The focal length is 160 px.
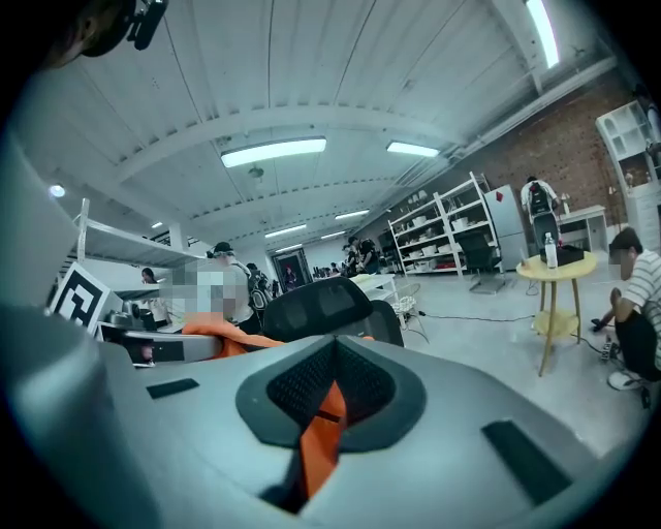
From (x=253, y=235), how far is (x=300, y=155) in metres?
3.61

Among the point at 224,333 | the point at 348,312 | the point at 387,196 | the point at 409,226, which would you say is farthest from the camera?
the point at 387,196

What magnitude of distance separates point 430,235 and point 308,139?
362.0cm

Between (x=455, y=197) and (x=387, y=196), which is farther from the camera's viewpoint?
(x=387, y=196)

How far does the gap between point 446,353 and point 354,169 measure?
3.52m

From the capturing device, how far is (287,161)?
2.28 meters

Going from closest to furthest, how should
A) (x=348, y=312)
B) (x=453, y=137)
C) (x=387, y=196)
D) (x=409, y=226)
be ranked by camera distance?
(x=348, y=312), (x=453, y=137), (x=409, y=226), (x=387, y=196)

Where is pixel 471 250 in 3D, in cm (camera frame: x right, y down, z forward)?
(221.4, -16.5, 208.1)

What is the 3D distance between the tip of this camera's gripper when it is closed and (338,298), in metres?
0.42

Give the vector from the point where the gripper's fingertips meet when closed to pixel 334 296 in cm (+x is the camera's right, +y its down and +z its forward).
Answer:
(0.4, 6.5, 41.2)

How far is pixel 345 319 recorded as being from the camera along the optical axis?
0.51 meters

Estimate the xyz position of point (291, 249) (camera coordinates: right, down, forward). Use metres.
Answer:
(-1.441, -0.375, 5.125)

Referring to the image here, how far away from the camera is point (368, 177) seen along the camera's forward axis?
11.836ft

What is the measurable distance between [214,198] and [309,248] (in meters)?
3.23

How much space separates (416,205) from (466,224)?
152.1 cm

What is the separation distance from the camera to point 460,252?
3.18 meters

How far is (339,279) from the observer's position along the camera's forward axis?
0.53m

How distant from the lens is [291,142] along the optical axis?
1.47 m

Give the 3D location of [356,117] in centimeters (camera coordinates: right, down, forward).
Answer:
(27.4, -180.5, 156.2)

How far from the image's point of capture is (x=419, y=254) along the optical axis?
4294 mm

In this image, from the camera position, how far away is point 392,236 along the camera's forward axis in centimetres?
519.9

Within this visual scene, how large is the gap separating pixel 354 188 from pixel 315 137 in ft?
8.48

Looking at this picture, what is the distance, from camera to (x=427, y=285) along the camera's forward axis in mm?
3409

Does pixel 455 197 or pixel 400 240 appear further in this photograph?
pixel 400 240

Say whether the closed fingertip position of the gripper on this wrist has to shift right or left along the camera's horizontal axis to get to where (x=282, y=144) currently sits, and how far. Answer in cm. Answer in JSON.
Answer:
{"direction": "left", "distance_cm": 57.0}

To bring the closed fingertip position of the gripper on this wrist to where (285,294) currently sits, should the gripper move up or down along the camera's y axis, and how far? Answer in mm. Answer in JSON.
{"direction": "down", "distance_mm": 60}
